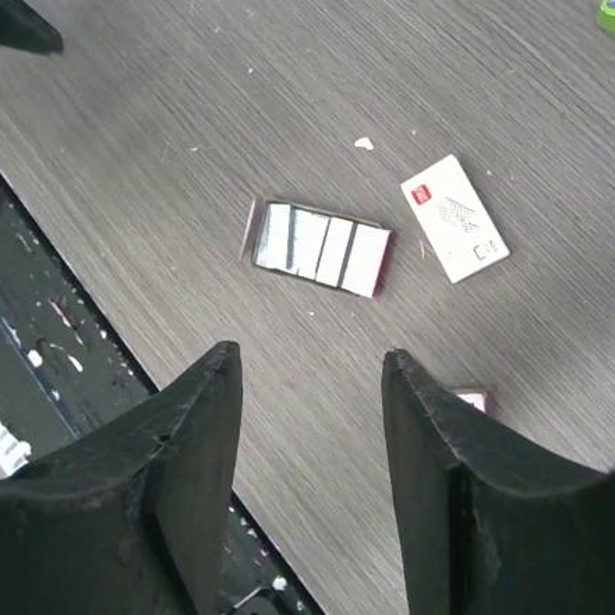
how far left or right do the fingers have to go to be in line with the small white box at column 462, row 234 7.1 centimetres right
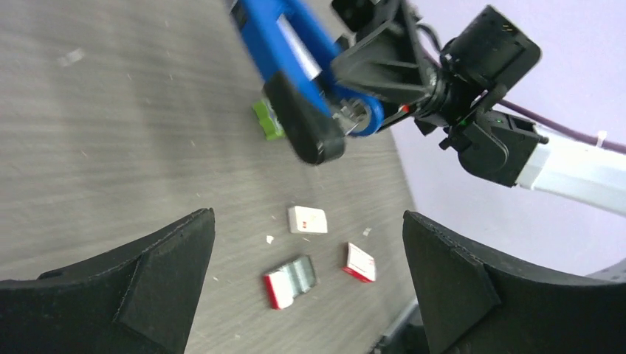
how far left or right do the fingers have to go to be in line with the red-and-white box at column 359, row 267 7.0 centimetres right
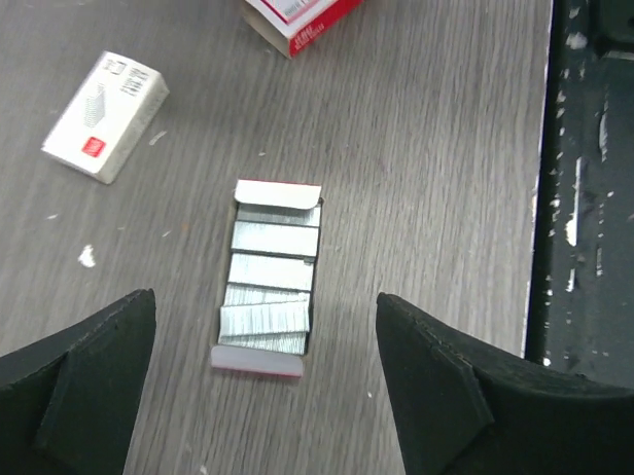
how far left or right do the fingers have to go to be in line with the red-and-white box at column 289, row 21 1.1 centimetres right
